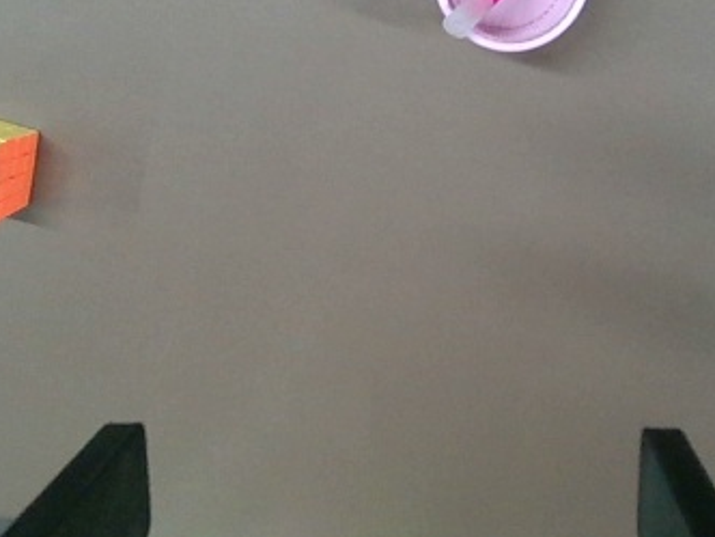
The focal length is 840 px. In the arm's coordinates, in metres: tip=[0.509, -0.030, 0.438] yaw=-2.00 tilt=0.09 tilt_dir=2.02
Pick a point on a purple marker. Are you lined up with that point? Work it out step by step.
Purple marker: at (474, 5)
Going straight down, the gripper lands at: (467, 151)
Gap right in the picture ≈ 0.010 m
Gap up in the picture ≈ 0.101 m
Picture right, in the arm's axes = (cos(yaw), sin(yaw)) = (cos(-2.00), sin(-2.00)) = (-0.416, -0.909)
Picture up, in the arm's axes = (-sin(yaw), cos(yaw)) = (0.909, -0.416)
Move = gap right × picture right + gap up × picture up = 0.010 × (-0.416, -0.909) + 0.101 × (0.909, -0.416) = (0.088, -0.051) m
Goal = tip + move = (0.509, -0.030) + (0.088, -0.051) = (0.597, -0.081) m
Distance to move = √(0.088² + (-0.051)²) = 0.102 m
Lined up (within 0.02 m)? 0.102 ≥ 0.02, so no
